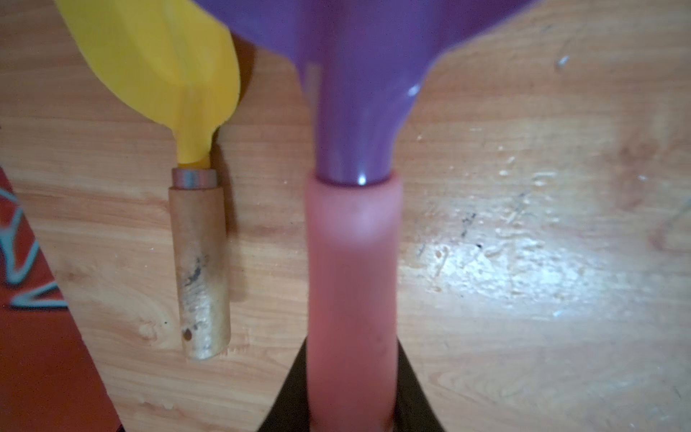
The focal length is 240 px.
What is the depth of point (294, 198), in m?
0.118
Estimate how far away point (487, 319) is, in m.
0.120
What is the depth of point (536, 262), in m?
0.107
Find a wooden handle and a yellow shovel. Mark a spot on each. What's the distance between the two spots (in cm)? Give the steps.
Wooden handle: pixel (198, 213), depth ≈ 11.1 cm
Yellow shovel: pixel (157, 50), depth ≈ 10.2 cm
Gap across the image ≈ 6.6 cm
Depth gap = 11.1 - 10.2 = 0.9 cm
Straight-line distance = √(gap across the image² + depth gap²) = √(6.6² + 0.9²) = 6.7 cm
